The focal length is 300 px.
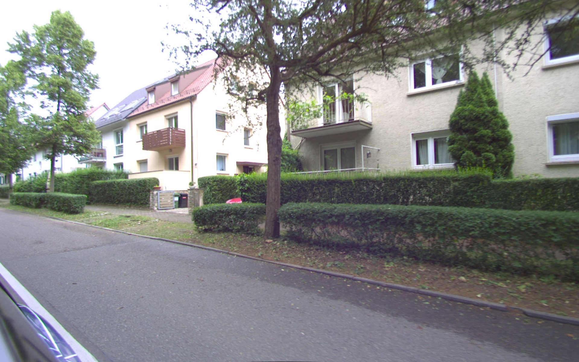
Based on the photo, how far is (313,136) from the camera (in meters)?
14.2

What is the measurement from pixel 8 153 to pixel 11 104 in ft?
12.9

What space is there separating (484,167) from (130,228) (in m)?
11.2

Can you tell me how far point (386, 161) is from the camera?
478 inches

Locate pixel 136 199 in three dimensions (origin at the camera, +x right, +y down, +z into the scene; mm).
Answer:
(-9018, 1171, 18282)

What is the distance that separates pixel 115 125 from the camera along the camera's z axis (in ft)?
86.8

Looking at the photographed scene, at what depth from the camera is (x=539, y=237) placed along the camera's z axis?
404 cm

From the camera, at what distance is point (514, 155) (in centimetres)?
894

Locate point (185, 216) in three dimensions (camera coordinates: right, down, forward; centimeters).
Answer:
(-469, 167, 1410)

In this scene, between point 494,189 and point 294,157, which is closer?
point 494,189

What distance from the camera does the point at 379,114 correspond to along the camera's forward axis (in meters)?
12.3

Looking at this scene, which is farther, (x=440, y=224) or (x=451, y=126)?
(x=451, y=126)

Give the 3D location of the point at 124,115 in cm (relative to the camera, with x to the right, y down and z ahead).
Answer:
(-1350, -527, 2538)

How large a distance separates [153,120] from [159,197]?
8.06 meters

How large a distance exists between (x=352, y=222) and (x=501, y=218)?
2383mm

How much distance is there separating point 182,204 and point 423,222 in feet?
53.1

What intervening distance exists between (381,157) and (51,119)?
1779 centimetres

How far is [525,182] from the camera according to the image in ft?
23.2

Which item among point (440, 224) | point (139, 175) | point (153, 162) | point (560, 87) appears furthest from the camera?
point (153, 162)

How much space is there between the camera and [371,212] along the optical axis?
5.54m

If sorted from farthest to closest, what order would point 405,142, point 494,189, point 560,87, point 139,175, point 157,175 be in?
point 139,175
point 157,175
point 405,142
point 560,87
point 494,189

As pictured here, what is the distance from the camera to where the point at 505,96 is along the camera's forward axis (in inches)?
386

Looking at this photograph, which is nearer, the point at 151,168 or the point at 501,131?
the point at 501,131
